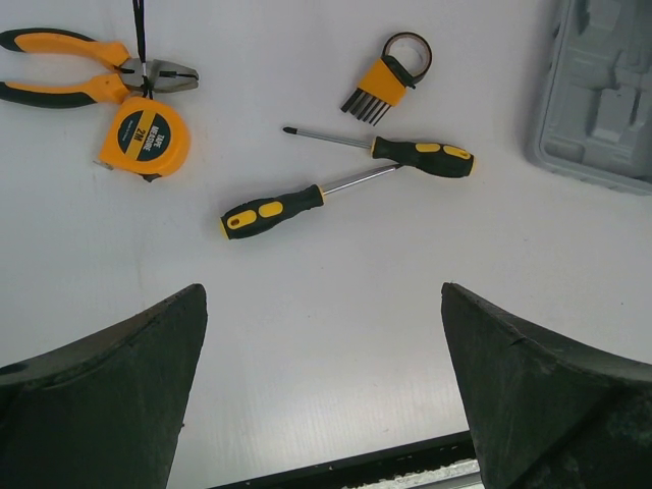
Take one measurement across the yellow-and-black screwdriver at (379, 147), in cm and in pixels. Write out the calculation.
Physical size ≈ 15.6 cm
Endpoints: (283, 128), (473, 166)
Size in the image = sqrt((473 - 283)^2 + (166 - 128)^2) = 194 px
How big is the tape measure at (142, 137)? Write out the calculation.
Physical size ≈ 5.9 cm
Endpoints: (112, 125), (185, 156)
Size in the image = sqrt((185 - 112)^2 + (156 - 125)^2) = 79 px
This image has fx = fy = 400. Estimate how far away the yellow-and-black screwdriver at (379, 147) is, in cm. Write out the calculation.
Depth = focal length * physical size / size in the image = 400 * 15.6 / 194 = 32.2 cm
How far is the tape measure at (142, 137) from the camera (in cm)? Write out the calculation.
Depth = focal length * physical size / size in the image = 400 * 5.9 / 79 = 29.9 cm
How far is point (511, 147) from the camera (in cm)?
33.8
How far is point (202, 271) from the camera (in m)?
0.318
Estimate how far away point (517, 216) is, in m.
0.334
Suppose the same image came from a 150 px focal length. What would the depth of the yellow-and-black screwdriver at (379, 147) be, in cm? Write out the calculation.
Depth = focal length * physical size / size in the image = 150 * 15.6 / 194 = 12.1 cm
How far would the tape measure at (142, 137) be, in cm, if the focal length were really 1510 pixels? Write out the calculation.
Depth = focal length * physical size / size in the image = 1510 * 5.9 / 79 = 112.8 cm
